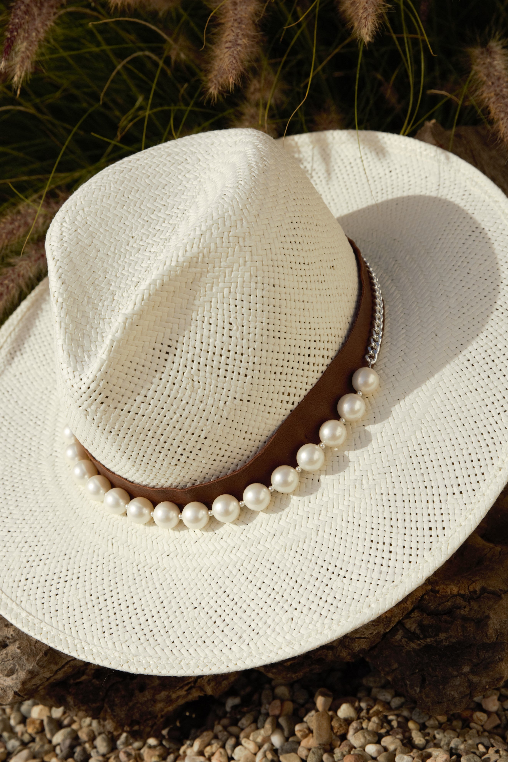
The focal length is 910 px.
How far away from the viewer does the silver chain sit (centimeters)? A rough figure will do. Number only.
54
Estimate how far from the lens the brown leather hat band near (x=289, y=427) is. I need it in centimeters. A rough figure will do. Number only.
50
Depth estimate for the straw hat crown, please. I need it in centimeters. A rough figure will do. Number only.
47
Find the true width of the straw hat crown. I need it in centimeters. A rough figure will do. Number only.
17
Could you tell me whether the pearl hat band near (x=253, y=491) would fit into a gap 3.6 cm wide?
Yes.
